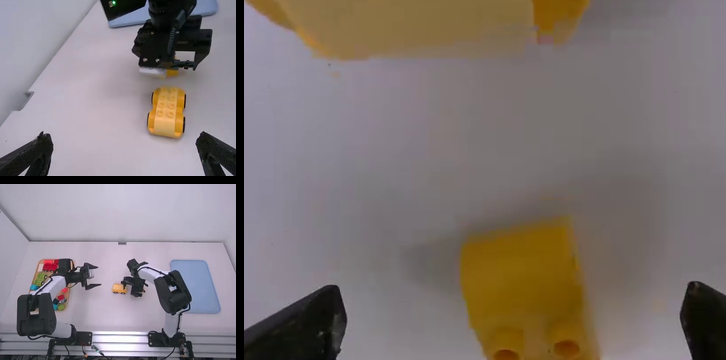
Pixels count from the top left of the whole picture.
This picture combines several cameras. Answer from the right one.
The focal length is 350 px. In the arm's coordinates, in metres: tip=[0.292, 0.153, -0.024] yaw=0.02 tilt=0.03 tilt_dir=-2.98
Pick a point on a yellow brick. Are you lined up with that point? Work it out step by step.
Yellow brick: at (524, 282)
Going straight down, the gripper lands at: (514, 303)
Gap right in the image ≈ 0.002 m
Gap up in the image ≈ 0.011 m
Image right, in the arm's axes = (cos(yaw), sin(yaw)) = (cos(0.02), sin(0.02)) = (1.000, 0.020)
Image up, in the arm's axes = (-sin(yaw), cos(yaw)) = (-0.020, 1.000)
Move = gap right * image right + gap up * image up = 0.002 * (1.000, 0.020) + 0.011 * (-0.020, 1.000) = (0.002, 0.011) m
Target = tip + move = (0.292, 0.153) + (0.002, 0.011) = (0.294, 0.164) m
Distance to move = sqrt(0.002^2 + 0.011^2) = 0.011 m
Lined up (within 0.02 m)? 0.011 < 0.02, so yes
